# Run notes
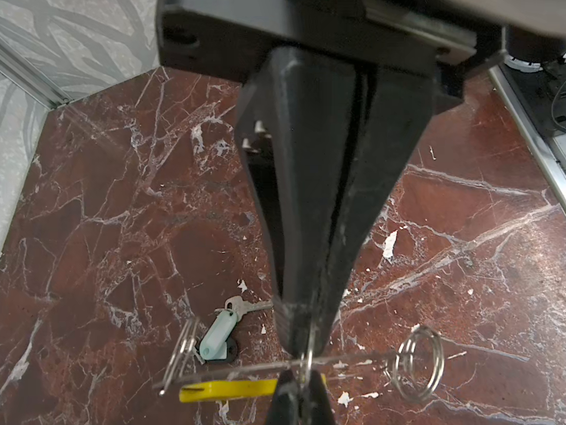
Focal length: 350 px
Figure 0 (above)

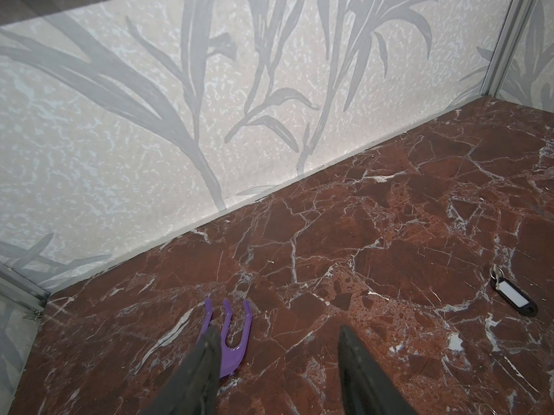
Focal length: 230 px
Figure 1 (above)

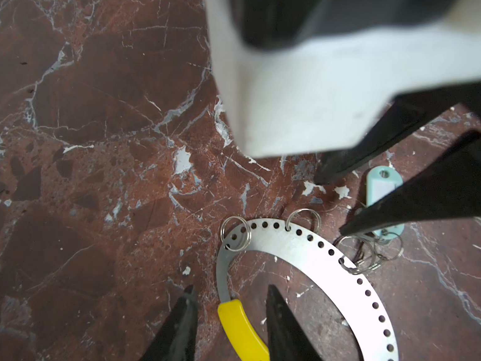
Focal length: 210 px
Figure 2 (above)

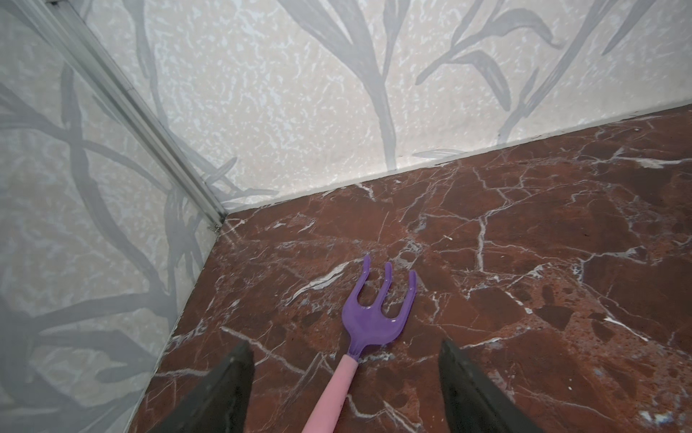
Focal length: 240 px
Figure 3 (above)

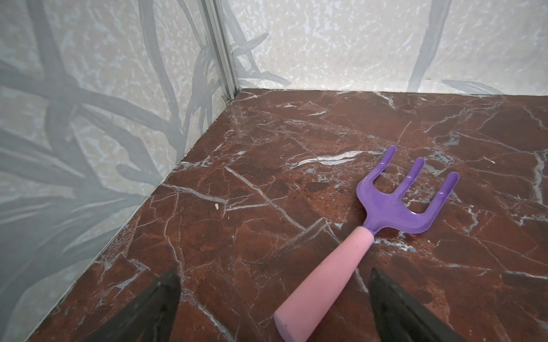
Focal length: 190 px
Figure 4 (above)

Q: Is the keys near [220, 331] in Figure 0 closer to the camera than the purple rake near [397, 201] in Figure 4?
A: no
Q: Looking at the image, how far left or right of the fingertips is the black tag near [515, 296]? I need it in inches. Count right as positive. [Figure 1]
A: 11.7
